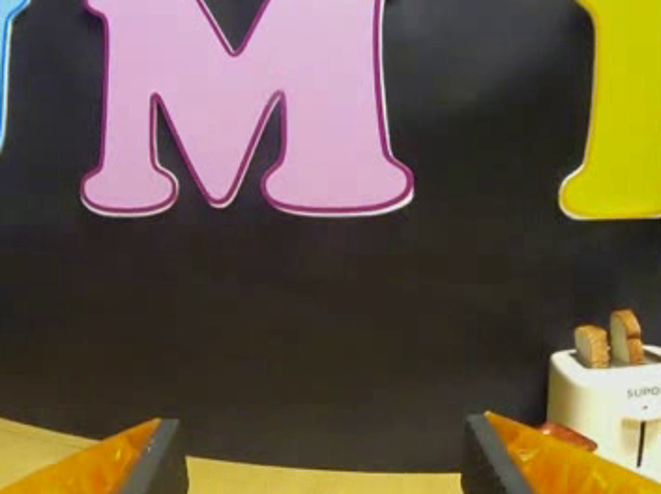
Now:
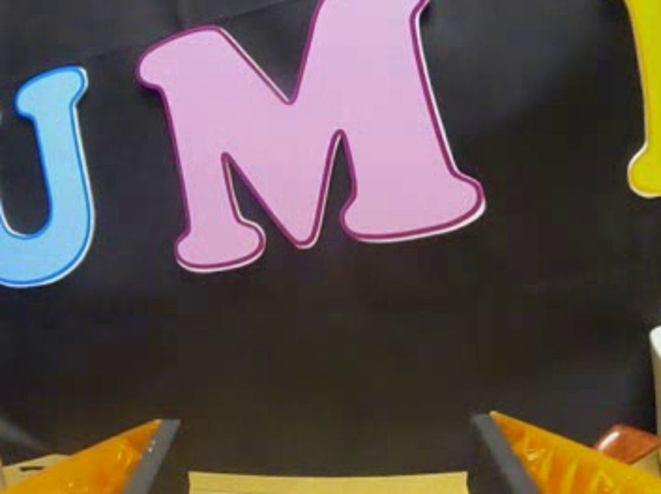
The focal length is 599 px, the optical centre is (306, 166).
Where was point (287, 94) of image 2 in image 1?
[234, 46]
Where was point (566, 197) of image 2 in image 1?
[492, 203]
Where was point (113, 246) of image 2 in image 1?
[16, 172]
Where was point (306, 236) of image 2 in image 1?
[221, 195]
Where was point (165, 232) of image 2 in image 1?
[75, 167]
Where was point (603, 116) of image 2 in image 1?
[547, 130]
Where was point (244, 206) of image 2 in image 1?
[164, 153]
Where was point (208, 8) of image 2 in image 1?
out of view
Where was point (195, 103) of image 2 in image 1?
[137, 39]
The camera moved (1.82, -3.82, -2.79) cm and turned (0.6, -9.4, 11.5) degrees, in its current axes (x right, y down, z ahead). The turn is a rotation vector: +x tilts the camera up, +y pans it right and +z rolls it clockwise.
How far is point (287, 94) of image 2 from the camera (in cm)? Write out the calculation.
In image 1: (234, 46)
Lens distortion: too large to triangulate
Depth by eye ≈ 66.0 cm
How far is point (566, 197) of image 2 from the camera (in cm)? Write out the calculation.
In image 1: (492, 203)
Lens distortion: too large to triangulate
Depth by eye ≈ 57.2 cm
